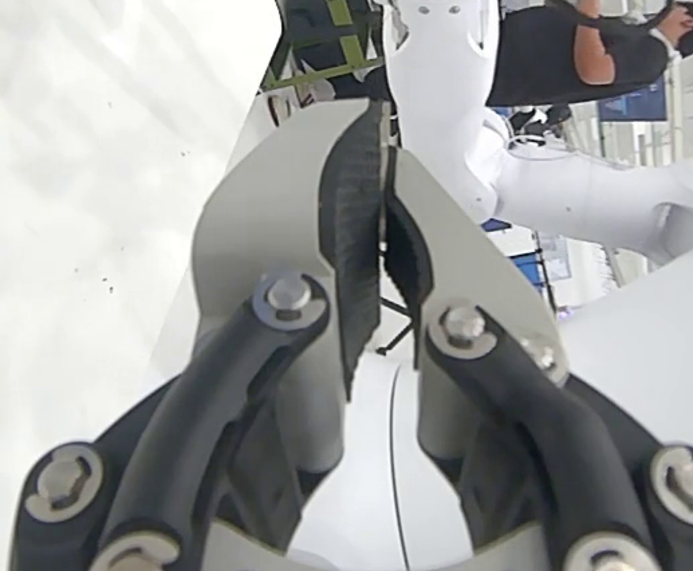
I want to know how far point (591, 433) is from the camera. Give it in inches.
Somewhere near 3.1 inches.
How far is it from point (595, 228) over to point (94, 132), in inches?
17.9 inches
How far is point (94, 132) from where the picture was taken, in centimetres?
Roughly 41.6 centimetres.
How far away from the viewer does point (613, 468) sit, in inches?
Depth: 3.0 inches.
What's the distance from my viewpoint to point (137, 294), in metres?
0.445 metres from the camera.
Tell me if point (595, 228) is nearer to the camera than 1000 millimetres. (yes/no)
yes
